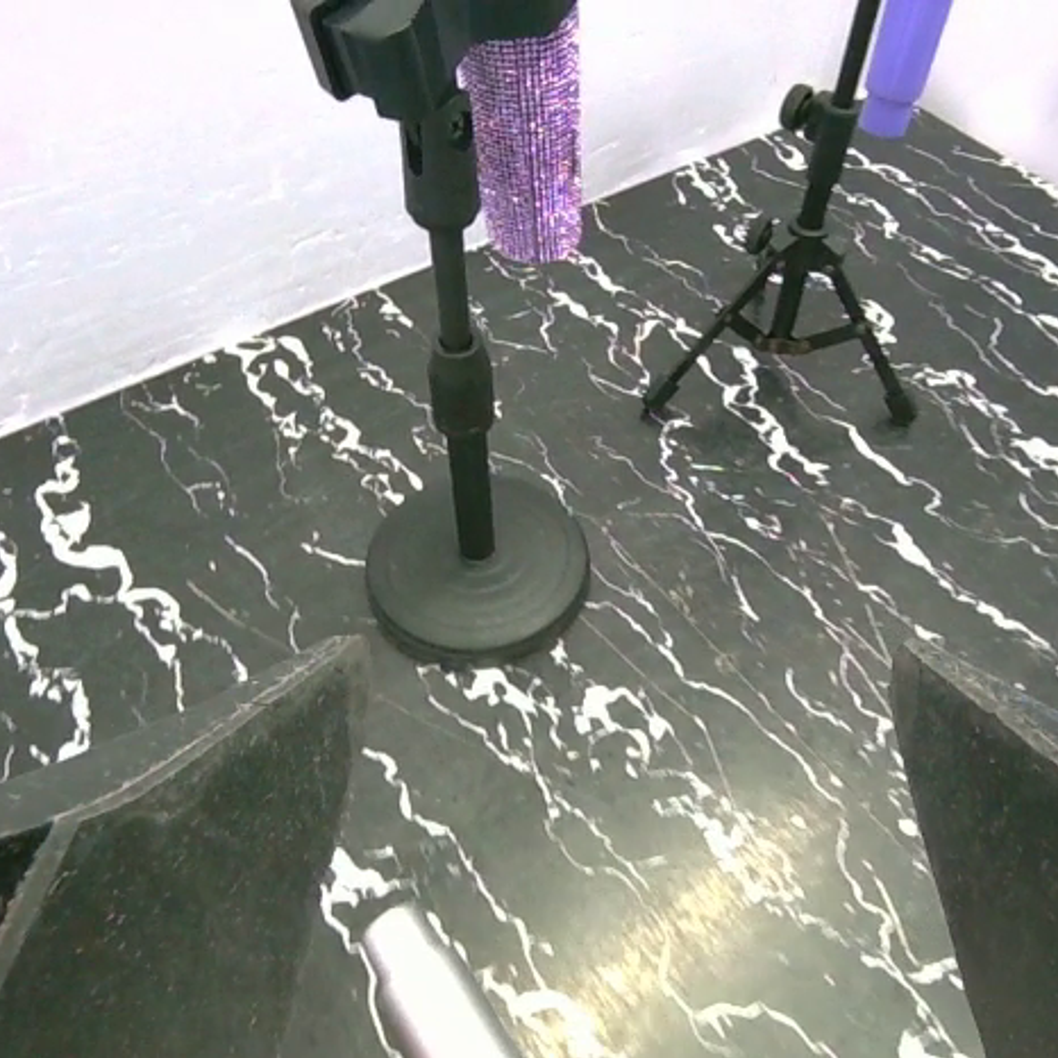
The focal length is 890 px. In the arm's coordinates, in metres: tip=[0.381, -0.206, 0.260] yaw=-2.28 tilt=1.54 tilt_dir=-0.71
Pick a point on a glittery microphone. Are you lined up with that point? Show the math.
Glittery microphone: at (518, 80)
Going straight down, the gripper lands at: (577, 986)
Offset right in the image ~ -0.036 m
Offset up in the image ~ 0.203 m
Image right, in the arm's axes = (cos(yaw), sin(yaw)) = (cos(-2.28), sin(-2.28)) = (-0.651, -0.759)
Image up, in the arm's axes = (-sin(yaw), cos(yaw)) = (0.759, -0.651)
Move = offset right * image right + offset up * image up = -0.036 * (-0.651, -0.759) + 0.203 * (0.759, -0.651) = (0.178, -0.105) m
Goal = tip + move = (0.381, -0.206) + (0.178, -0.105) = (0.559, -0.311) m
Distance to move = sqrt(0.178**2 + (-0.105)**2) = 0.207 m
Lined up (within 0.02 m)? 0.207 >= 0.02, so no
